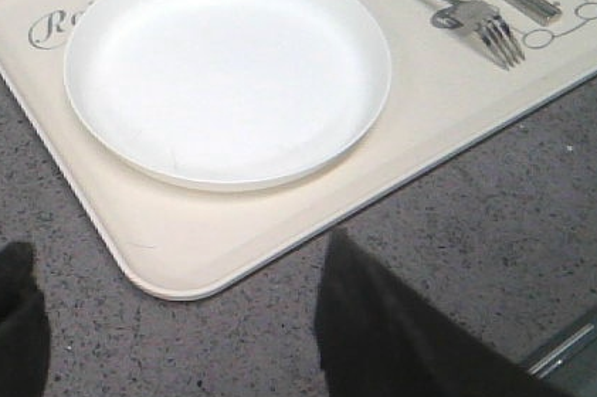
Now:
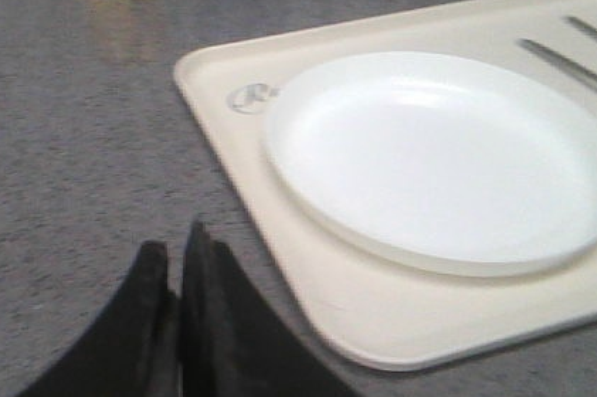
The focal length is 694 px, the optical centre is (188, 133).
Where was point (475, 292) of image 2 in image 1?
[268, 204]
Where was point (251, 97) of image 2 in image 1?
[50, 28]
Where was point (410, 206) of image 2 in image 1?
[208, 126]
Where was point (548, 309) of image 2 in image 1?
[328, 207]
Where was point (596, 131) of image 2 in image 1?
[368, 18]
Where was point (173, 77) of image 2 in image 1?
out of view
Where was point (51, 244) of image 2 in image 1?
out of view
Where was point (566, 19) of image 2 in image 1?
out of view
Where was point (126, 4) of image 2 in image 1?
out of view
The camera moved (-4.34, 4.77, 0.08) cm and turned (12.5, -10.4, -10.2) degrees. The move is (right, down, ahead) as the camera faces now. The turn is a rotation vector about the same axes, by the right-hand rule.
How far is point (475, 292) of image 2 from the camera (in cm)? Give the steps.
Same point in image 1: (268, 204)
Lens distortion: small
With the camera's turn undone = (268, 204) rotated by (-12.5, 10.4, 10.2) degrees = (378, 395)
Disparity in y = 395 - 292 = 103 px
Pixels from centre = 395 - 133 = 262 px
Depth = (focal length × move down - pixels from centre × move ahead) / disparity = (694 × 4.77 - 262 × 0.08) / 103 = (3310.38 - 20.96) / 103 = 3289.42 / 103 = 31.9 cm
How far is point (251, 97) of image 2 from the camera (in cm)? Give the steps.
Same point in image 1: (50, 28)
Lens distortion: small
With the camera's turn undone = (50, 28) rotated by (-12.5, 10.4, 10.2) degrees = (185, 169)
Disparity in y = 169 - 97 = 72 px
Pixels from centre = 169 - 133 = 36 px
Depth = (focal length × move down - pixels from centre × move ahead) / disparity = (694 × 4.77 - 36 × 0.08) / 72 = (3310.38 - 2.88) / 72 = 3307.5 / 72 = 45.9 cm
